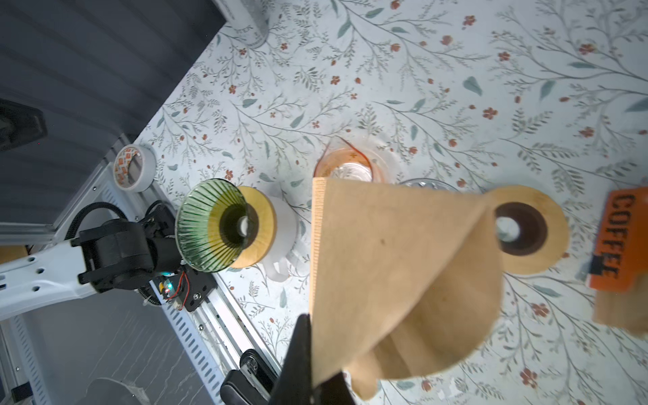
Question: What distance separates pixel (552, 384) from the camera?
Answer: Maybe 264 millimeters.

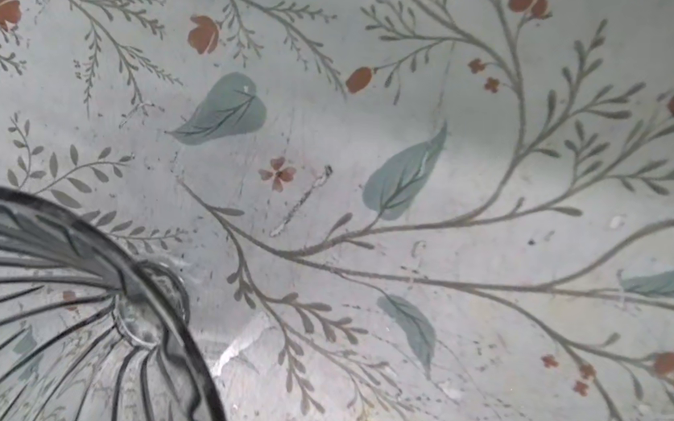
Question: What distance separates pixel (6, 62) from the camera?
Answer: Maybe 179 millimeters.

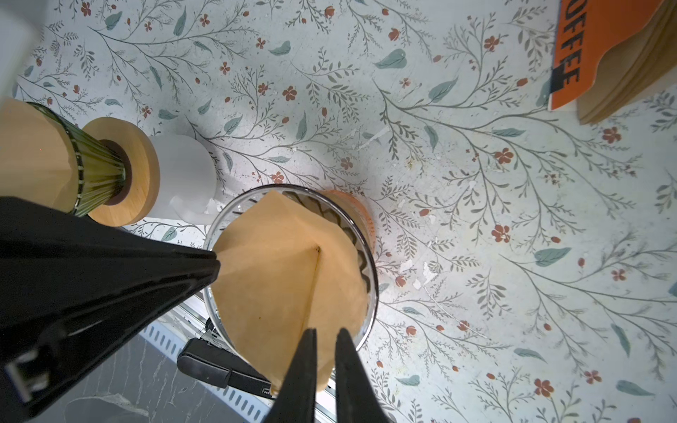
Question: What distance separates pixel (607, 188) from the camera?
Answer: Maybe 228 millimeters.

